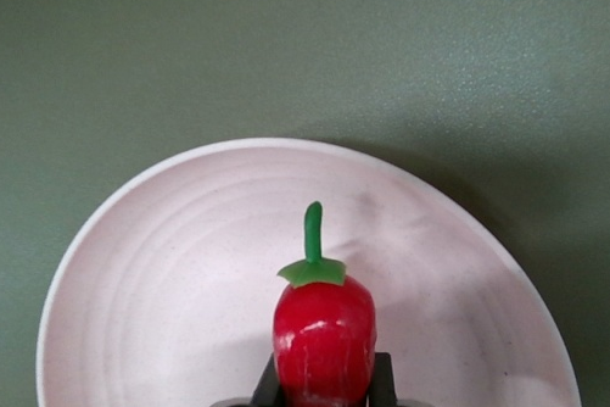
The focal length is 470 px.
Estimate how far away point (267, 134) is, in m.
0.177
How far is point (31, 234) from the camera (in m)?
0.206
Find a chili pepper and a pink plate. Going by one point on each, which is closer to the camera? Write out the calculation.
Chili pepper: at (324, 336), depth ~ 12.2 cm
Pink plate: at (149, 269), depth ~ 17.8 cm
Comparison: 12.2 < 17.8
Answer: chili pepper
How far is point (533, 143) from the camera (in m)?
0.158
